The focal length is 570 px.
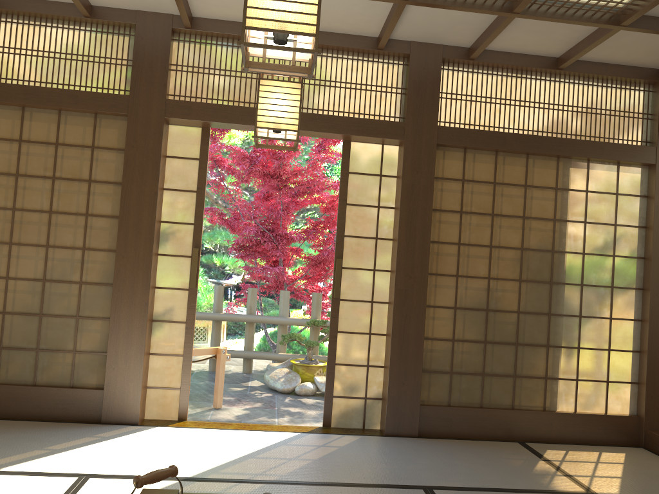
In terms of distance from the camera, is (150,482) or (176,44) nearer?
(150,482)

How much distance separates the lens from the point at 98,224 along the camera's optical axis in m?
4.18

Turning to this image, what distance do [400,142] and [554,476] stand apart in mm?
2554

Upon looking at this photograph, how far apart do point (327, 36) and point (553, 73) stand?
1.84 metres

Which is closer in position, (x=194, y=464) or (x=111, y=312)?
(x=194, y=464)

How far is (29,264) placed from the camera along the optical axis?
4121 mm

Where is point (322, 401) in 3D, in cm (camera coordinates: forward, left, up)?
(567, 7, -154)

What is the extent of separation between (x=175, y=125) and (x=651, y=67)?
3.78 m

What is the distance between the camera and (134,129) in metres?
4.14

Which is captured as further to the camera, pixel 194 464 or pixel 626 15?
pixel 626 15

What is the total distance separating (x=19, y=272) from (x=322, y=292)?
14.8 feet

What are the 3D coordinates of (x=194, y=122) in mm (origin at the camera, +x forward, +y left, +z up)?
(4254, 1005, 928)

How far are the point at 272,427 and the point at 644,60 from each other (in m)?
4.01

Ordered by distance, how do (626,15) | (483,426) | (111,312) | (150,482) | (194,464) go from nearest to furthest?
1. (150,482)
2. (194,464)
3. (626,15)
4. (111,312)
5. (483,426)

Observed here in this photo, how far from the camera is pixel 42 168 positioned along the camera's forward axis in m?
4.15

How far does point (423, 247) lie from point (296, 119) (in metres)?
1.86

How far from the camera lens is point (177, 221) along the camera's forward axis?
4344 millimetres

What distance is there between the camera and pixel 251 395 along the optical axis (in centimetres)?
573

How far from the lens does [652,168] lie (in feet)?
15.0

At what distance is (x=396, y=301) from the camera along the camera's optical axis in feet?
14.1

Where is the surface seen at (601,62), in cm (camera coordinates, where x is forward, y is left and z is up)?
(452, -215, 146)

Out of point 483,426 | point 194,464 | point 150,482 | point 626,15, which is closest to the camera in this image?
point 150,482

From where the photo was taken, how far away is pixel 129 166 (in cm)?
413
